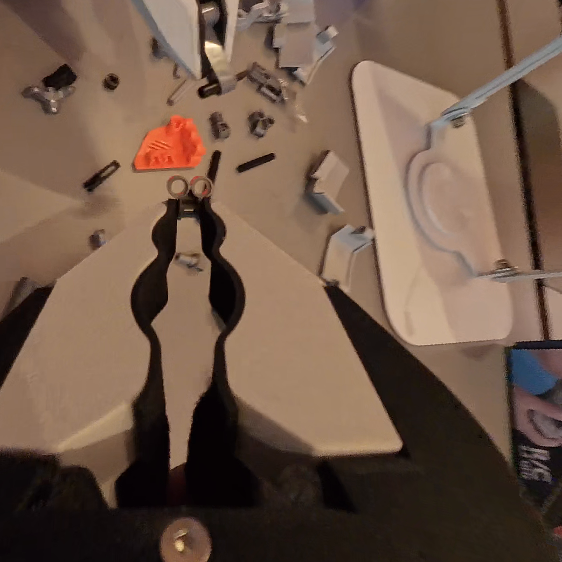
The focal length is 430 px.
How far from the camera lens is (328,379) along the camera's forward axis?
7.9cm

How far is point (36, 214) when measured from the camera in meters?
0.177

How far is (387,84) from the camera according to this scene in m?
0.374

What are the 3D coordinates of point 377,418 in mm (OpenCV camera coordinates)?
(14, 21, 75)

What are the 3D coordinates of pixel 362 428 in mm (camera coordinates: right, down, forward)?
(11, 22, 72)

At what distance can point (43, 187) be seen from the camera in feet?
0.593

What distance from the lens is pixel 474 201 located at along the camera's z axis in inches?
16.75

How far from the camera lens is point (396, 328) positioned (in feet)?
1.074

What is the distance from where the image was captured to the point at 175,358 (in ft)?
0.705

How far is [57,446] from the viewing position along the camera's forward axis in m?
0.060

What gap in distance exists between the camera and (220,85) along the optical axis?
6.37 inches
